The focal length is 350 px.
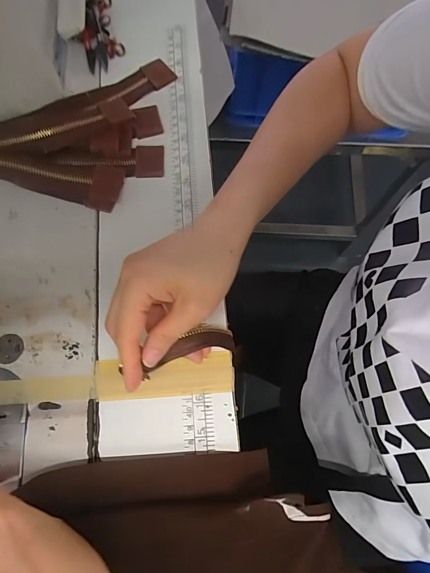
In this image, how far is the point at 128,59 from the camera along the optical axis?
15.12 inches

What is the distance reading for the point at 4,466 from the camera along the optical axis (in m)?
0.233

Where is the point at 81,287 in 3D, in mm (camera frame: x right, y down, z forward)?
(-114, 2, 286)

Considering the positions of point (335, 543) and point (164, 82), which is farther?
point (164, 82)

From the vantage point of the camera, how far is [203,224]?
0.758ft

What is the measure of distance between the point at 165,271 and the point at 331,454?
0.295 metres

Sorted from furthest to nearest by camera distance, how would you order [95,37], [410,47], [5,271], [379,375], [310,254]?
[310,254], [95,37], [5,271], [410,47], [379,375]

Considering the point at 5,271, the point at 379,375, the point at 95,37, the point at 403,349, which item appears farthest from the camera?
the point at 95,37

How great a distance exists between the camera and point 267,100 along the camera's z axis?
0.680m

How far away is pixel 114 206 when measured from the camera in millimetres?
312

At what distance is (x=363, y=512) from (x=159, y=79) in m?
0.490

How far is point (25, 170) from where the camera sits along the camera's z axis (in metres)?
0.306

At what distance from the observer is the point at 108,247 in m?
0.309

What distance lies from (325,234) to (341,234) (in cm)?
4.7

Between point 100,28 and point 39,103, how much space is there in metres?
0.134

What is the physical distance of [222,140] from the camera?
27.20 inches

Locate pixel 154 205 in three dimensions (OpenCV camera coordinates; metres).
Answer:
(-0.056, -0.072, 0.316)

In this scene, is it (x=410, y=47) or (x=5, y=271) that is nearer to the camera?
(x=410, y=47)

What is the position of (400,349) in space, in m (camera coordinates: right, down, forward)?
(0.093, 0.033, 0.181)

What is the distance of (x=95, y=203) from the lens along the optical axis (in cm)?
31.2

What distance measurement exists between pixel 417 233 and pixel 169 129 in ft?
0.795

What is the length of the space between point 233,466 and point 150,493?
2.42 inches

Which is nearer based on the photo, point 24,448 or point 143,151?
point 24,448
